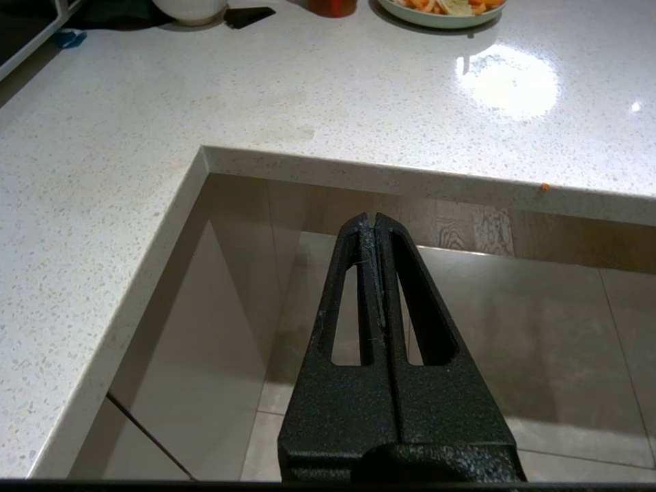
proximity winner the surface at <292, 311> vs the surface at <443, 30>:
the surface at <443, 30>
real distance the surface at <292, 311> to the surface at <131, 107>:
92.4 cm
distance camera to the surface at <513, 225>:
157.9 cm
